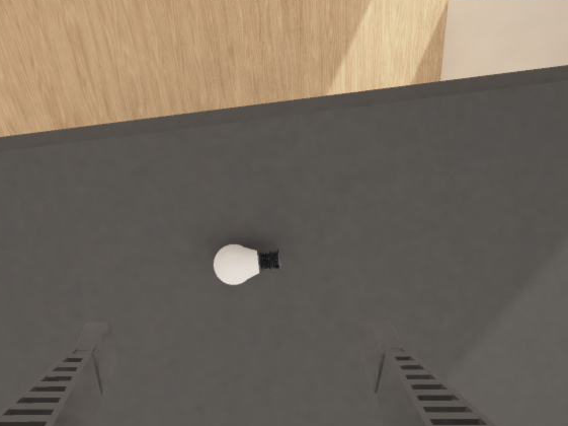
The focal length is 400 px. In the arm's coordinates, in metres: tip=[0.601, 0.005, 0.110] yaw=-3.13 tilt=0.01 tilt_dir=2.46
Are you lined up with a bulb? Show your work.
Bulb: at (243, 263)
Going straight down, the gripper lands at: (237, 186)
Offset right in the picture: about 0.004 m
Offset up in the picture: about -0.042 m
Picture right, in the arm's axes = (cos(yaw), sin(yaw)) = (cos(-3.13), sin(-3.13)) = (-1.000, -0.012)
Picture up, in the arm's axes = (-sin(yaw), cos(yaw)) = (0.012, -1.000)
Move = offset right * picture right + offset up * picture up = 0.004 * (-1.000, -0.012) + (-0.042) * (0.012, -1.000) = (-0.005, 0.042) m
New position = tip + move = (0.601, 0.005) + (-0.005, 0.042) = (0.596, 0.047) m
Distance to move = sqrt((-0.005)^2 + 0.042^2) = 0.042 m
Lined up (within 0.02 m)? 0.042 >= 0.02, so no
